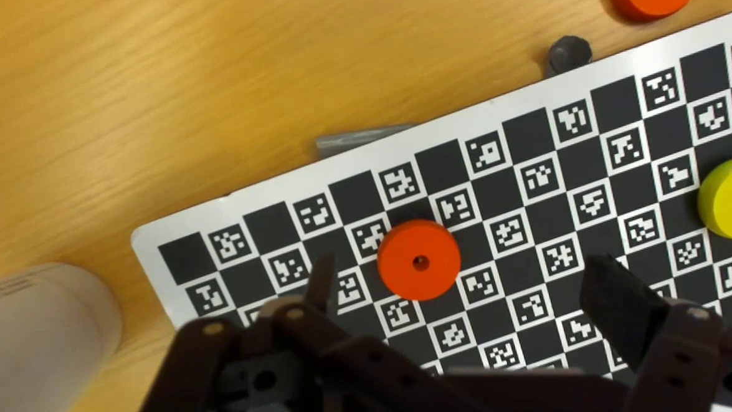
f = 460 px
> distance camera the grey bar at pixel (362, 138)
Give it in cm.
21 cm.
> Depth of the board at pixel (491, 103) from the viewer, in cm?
19 cm.
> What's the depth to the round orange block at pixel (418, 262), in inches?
8 in.
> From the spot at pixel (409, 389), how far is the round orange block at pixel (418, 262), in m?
0.12 m.
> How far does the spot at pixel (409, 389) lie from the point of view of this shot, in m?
0.08 m.
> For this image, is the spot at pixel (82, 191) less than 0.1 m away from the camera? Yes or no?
No.
